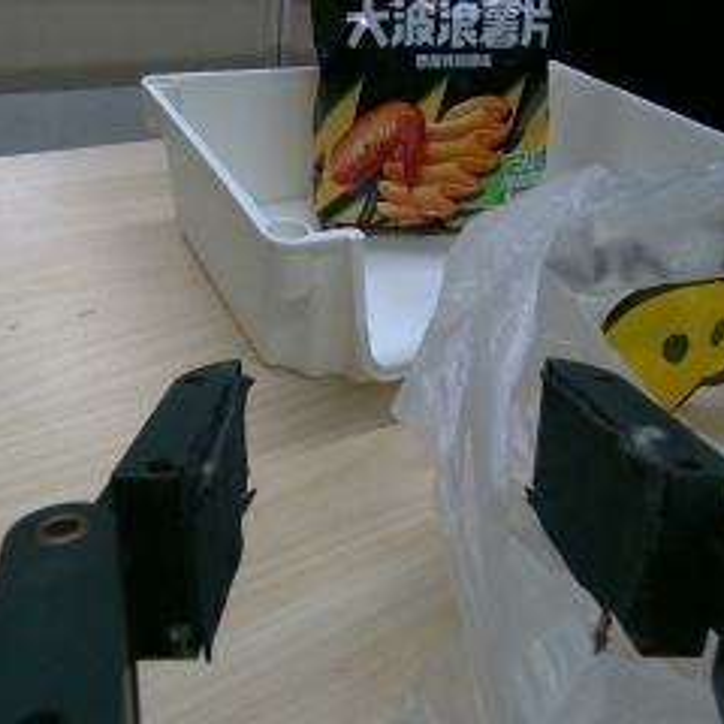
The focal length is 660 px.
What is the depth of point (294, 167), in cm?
41.4
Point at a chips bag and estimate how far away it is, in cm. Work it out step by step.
Location: (432, 98)
Endpoints: (315, 114), (547, 114)
Apparent size = 547 - 315 = 232 px
Physical size ≈ 13.0 cm
Depth = focal length · physical size / apparent size = 660 · 13.0 / 232 = 37.0 cm
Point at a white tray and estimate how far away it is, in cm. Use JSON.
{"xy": [330, 294], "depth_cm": 25.3}
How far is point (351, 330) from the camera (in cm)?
26.4
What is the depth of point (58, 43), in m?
1.408
